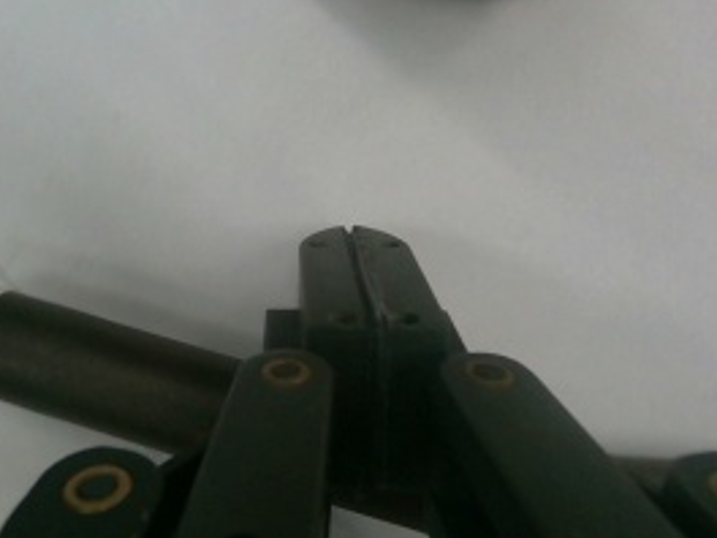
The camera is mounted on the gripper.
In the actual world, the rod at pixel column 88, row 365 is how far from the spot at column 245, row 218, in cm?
3.9 cm
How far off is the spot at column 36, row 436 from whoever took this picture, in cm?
10.9 cm
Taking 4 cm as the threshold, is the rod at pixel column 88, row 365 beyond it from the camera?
Yes
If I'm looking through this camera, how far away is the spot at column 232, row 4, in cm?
11.8 cm
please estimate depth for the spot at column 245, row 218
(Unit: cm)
11.4 cm
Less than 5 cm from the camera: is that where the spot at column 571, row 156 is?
No
